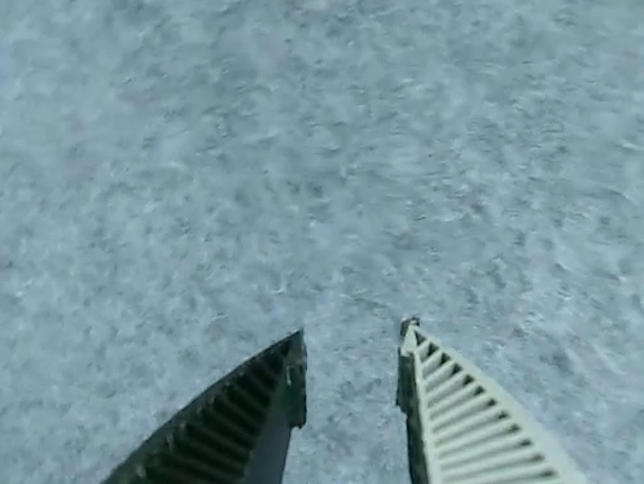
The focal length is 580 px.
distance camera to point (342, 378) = 17.9cm
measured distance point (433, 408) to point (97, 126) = 16.3cm
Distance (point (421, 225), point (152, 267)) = 9.0cm
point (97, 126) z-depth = 21.0cm
